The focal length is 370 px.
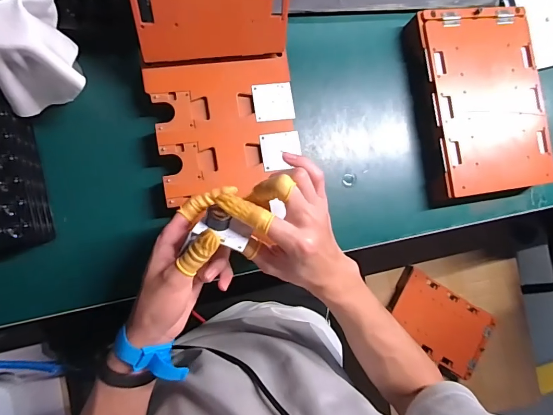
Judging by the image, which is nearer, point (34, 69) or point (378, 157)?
point (34, 69)

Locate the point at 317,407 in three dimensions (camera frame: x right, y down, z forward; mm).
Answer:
(36, 175, 325)

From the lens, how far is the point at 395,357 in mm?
423

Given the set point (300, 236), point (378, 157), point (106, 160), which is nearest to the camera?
point (300, 236)

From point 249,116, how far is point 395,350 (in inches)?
12.58

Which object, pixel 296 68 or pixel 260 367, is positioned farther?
pixel 296 68

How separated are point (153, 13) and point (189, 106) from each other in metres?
0.099

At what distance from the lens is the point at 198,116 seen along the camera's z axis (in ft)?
1.415

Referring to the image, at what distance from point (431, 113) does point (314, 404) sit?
1.255ft

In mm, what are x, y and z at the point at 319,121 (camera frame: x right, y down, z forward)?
(58, -116, 499)

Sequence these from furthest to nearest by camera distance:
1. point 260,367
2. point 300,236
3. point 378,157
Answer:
point 378,157
point 260,367
point 300,236

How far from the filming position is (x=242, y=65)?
0.443 metres

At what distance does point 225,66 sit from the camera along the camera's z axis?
17.28 inches

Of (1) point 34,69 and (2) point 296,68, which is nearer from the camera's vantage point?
(1) point 34,69

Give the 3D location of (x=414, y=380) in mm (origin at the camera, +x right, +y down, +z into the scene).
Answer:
(160, 201, 432)

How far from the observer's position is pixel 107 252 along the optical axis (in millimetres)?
478

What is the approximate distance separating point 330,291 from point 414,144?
0.869 ft

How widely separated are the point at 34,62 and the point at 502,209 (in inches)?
23.64

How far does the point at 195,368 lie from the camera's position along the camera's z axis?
15.86 inches

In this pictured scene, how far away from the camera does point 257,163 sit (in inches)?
17.29

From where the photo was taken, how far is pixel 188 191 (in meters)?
0.421

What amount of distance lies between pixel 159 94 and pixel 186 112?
1.42 inches

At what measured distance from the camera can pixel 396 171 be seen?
1.700 feet
